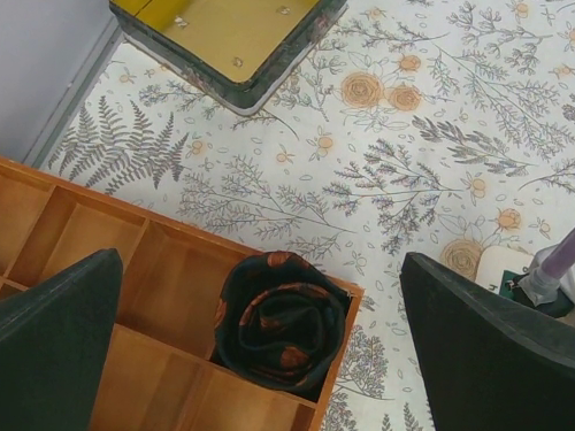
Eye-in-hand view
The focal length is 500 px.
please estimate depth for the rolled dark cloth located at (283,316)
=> 13.8 in
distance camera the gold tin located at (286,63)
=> 17.9 in
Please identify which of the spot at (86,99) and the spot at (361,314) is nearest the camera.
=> the spot at (361,314)
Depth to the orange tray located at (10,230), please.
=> 16.5 in
